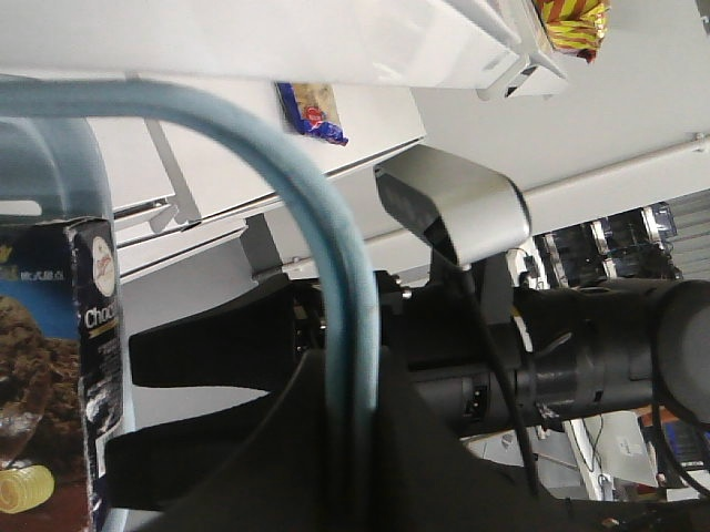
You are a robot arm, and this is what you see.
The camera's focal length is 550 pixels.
From the lens, point [287, 324] is about 24.9 centimetres away.
The depth of point [91, 419] is 20.9 centimetres.
Between point [483, 178] and point [285, 353], the object deeper in the scene is point [285, 353].
